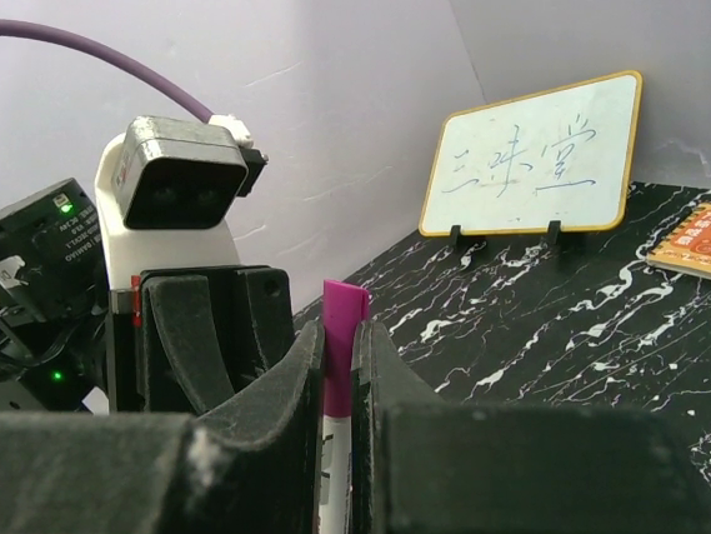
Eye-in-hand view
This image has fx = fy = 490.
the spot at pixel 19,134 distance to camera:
24.4 inches.
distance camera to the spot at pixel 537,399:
16.8 inches.
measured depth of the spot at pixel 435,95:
32.7 inches.
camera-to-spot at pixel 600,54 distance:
24.5 inches.
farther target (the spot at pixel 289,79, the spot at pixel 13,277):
The spot at pixel 289,79.
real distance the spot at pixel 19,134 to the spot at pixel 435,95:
23.8 inches.
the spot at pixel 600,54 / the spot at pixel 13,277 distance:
26.6 inches.
